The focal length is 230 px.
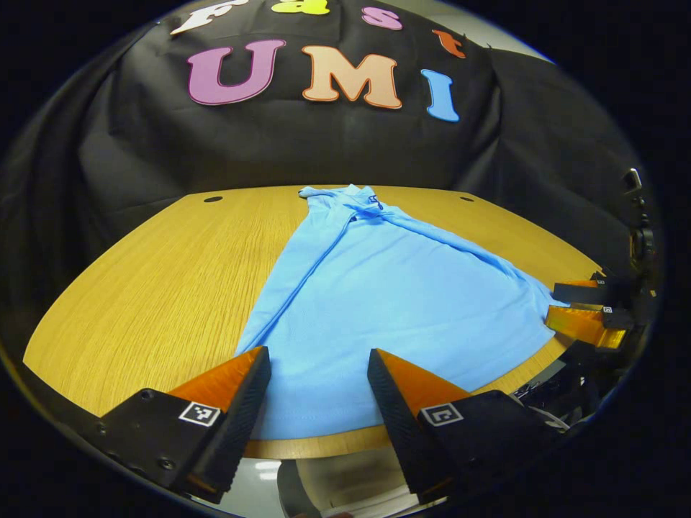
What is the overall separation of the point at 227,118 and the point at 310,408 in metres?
0.78

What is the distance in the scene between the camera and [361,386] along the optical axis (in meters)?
0.13

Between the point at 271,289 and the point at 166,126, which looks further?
the point at 166,126

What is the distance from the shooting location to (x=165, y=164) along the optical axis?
0.50 meters

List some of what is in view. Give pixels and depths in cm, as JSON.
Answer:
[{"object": "shirt", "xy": [384, 303], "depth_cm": 21.2}]

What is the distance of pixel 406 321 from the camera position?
0.19 m

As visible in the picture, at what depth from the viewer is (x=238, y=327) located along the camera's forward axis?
16.9cm

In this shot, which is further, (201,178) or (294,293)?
(201,178)

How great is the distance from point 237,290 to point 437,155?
834mm

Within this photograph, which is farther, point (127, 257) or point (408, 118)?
point (408, 118)

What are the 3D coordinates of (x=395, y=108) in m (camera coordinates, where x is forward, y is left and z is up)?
(0.598, -0.184, 0.562)

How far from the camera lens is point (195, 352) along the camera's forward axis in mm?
137

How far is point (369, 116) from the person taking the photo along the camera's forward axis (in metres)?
0.60

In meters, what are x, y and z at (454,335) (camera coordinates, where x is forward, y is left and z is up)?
(0.175, -0.097, -0.074)

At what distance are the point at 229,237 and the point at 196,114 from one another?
55.0 centimetres

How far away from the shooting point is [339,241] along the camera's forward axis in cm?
31.7

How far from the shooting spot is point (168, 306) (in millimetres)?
175

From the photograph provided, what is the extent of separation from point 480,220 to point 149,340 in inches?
25.61
